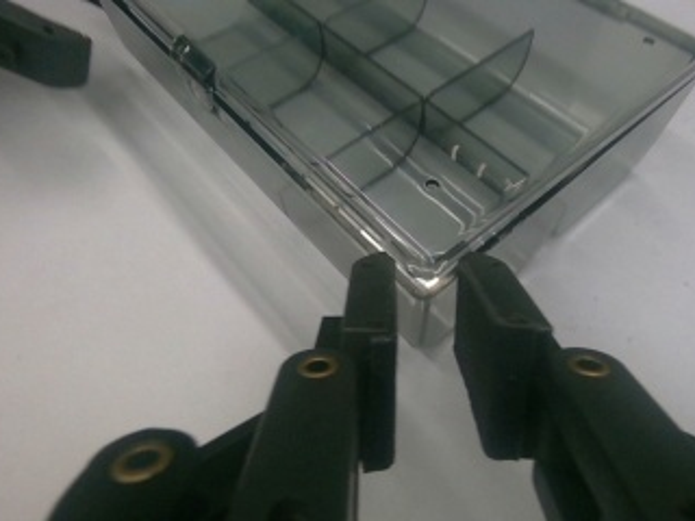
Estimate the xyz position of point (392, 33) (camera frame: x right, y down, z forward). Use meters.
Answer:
(0.021, -0.107, 0.220)

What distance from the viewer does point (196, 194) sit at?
0.586ft

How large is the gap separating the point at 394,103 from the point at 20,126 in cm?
15.4

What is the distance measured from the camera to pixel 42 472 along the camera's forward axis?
0.429 ft

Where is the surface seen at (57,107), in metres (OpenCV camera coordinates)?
(-0.123, -0.065, 0.207)

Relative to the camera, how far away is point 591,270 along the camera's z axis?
0.153 metres

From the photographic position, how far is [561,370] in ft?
0.215

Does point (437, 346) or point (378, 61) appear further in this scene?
point (378, 61)

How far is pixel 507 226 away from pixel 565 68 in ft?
0.374

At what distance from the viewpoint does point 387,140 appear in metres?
0.183

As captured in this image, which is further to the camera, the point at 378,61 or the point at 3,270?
the point at 378,61

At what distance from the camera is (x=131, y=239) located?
0.556ft

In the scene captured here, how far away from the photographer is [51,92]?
0.213 meters

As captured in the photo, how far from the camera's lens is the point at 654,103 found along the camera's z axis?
0.128 metres

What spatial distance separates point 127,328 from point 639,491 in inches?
5.69

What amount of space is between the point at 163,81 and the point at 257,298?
103 mm

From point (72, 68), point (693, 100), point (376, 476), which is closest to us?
point (376, 476)
